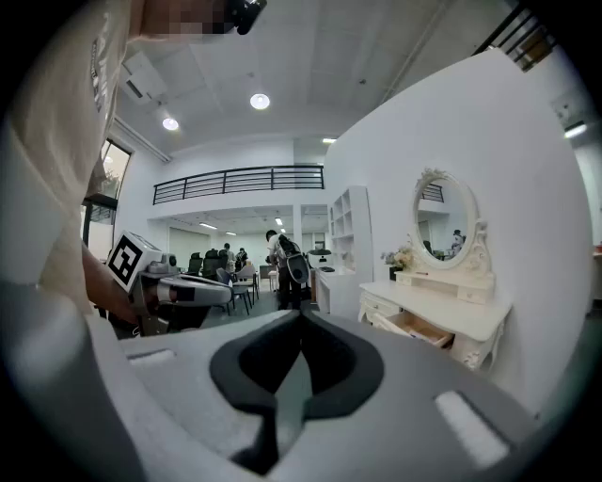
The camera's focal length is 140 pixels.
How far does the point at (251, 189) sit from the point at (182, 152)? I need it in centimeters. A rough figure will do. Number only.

389

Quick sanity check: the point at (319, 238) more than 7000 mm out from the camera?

nope

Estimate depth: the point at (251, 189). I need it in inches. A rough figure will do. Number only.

167

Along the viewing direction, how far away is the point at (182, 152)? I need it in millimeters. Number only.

4243

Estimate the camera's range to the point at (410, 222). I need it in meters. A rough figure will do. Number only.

1.05

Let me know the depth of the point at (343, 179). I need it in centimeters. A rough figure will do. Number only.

275

